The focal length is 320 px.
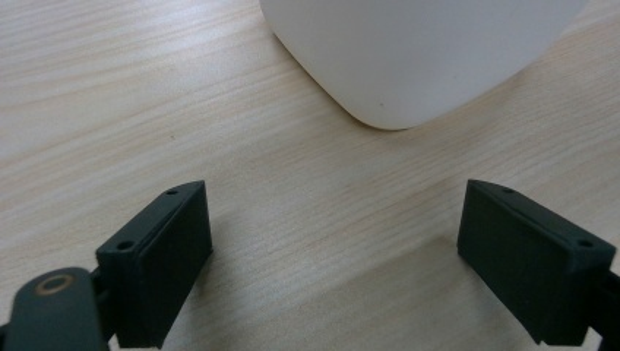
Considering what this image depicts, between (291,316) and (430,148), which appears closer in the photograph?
(291,316)

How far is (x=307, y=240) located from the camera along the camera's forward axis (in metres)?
0.10

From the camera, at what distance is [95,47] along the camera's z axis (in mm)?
147

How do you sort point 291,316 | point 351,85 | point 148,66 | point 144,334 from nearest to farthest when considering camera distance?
1. point 144,334
2. point 291,316
3. point 351,85
4. point 148,66

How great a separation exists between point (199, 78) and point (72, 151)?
0.187ft

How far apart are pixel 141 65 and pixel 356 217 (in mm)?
117

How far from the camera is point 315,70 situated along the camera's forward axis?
12.9cm

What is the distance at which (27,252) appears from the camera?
10.0 centimetres

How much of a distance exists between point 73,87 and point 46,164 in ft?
0.13

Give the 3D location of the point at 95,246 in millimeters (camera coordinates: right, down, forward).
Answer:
(-69, 23, 102)

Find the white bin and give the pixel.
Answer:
(417, 59)

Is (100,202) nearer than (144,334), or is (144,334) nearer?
(144,334)

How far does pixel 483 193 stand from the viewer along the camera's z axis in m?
0.08

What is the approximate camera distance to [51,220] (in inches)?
4.17

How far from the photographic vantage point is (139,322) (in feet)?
0.20

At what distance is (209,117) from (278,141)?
0.03 meters

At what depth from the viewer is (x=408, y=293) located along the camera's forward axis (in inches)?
3.78

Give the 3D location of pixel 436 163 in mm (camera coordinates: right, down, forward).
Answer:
(48, -4, 119)
